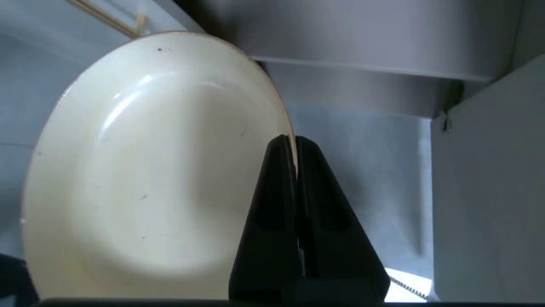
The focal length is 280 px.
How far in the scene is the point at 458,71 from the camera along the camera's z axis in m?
0.349

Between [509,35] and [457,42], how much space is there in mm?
54

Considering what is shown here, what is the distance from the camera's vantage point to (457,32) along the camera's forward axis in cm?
34.8

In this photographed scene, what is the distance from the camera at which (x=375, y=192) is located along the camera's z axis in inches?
31.16

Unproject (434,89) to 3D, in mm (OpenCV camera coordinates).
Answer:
(334, -130, 568)

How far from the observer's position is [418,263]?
76.9 cm

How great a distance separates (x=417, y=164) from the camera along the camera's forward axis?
2.483 feet

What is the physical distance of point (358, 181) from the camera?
2.633 feet

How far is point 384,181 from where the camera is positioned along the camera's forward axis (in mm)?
783

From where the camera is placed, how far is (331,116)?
817 millimetres

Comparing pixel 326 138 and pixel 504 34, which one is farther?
pixel 326 138

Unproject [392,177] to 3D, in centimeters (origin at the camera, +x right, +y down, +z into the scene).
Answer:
(33.9, 6.9, 77.7)

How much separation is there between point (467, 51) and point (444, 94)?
24.4 centimetres

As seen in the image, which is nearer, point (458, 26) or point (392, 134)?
point (458, 26)

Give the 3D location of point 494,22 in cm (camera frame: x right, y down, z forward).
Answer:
(27.1, -15.8, 33.7)

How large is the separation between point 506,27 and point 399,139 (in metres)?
0.456

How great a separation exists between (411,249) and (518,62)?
0.588 meters

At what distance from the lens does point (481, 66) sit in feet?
1.117

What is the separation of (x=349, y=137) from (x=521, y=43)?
492mm

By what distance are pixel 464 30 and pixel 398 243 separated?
60.6 cm
